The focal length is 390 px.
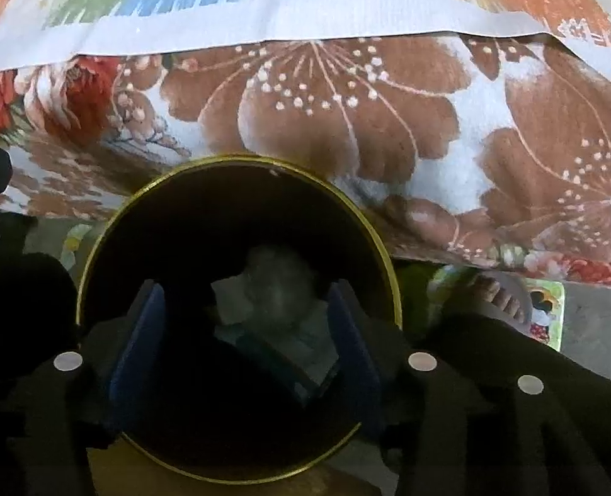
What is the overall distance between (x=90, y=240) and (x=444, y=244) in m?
0.51

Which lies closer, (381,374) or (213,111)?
(381,374)

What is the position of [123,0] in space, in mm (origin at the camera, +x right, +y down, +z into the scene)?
(-159, -221, 267)

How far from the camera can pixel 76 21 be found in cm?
26.7

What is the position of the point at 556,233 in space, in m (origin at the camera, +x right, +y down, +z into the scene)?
(0.200, -0.004, 0.260)

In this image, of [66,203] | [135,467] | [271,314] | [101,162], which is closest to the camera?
[135,467]

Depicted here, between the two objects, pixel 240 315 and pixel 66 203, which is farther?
pixel 66 203

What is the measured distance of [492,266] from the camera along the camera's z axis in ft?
1.17

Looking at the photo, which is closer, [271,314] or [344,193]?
[344,193]

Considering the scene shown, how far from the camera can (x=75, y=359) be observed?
0.08 metres

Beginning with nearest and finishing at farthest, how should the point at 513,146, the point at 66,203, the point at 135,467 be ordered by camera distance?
the point at 513,146 → the point at 135,467 → the point at 66,203

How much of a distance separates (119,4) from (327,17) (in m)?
0.20

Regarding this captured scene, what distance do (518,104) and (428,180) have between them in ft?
0.27

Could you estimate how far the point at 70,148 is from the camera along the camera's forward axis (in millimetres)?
316

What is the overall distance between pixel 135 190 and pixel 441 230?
328mm

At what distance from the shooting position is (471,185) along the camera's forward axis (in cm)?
25.5

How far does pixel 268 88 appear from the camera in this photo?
0.23 metres

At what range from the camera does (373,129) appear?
235mm

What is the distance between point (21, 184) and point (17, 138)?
21.3 cm

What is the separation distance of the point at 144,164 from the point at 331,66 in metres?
0.18

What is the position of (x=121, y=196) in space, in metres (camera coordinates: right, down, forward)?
(-0.246, -0.066, 0.477)

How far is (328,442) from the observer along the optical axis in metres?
0.24

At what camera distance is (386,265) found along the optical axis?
10.01 inches
